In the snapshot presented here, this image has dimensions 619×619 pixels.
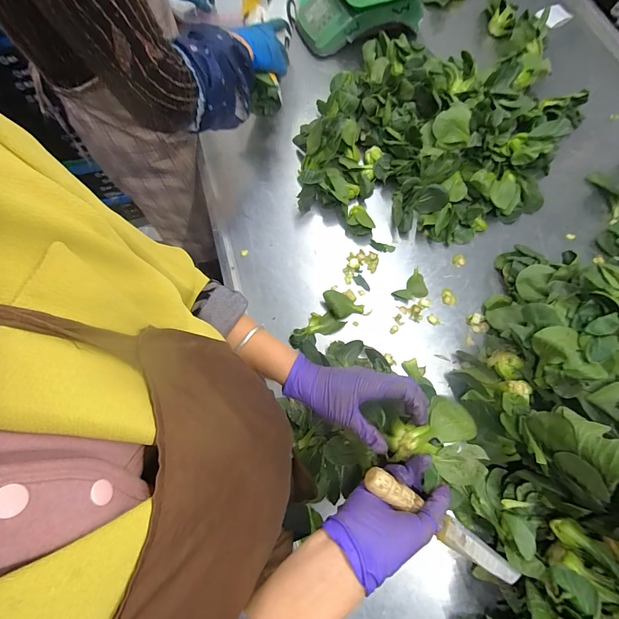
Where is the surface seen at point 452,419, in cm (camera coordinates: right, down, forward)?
(16.6, 12.8, 39.1)

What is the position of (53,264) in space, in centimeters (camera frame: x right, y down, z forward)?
(-13.5, -2.4, 17.7)

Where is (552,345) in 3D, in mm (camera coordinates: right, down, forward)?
(320, 48, 444)

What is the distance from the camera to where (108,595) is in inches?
5.74

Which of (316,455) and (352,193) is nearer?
(316,455)

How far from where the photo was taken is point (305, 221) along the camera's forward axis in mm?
700

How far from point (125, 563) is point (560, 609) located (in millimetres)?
481

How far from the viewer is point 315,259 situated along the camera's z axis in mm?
662

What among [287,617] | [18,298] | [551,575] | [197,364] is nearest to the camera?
[18,298]

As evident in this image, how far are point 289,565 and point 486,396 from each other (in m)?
0.374

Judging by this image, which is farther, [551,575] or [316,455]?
[316,455]

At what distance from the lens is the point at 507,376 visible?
0.507 metres

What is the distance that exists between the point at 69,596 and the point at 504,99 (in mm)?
935

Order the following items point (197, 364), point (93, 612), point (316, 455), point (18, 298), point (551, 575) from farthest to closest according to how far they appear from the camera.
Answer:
point (316, 455) → point (551, 575) → point (197, 364) → point (18, 298) → point (93, 612)

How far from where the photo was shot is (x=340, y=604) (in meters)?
0.281

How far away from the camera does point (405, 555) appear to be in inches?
11.95

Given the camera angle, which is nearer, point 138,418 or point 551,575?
point 138,418

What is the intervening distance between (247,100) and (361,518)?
2.058 feet

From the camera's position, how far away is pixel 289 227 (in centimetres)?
69.1

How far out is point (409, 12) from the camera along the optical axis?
31.29 inches

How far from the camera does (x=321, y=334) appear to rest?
611mm

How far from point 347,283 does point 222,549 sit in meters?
0.488

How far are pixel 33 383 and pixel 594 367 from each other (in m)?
0.560
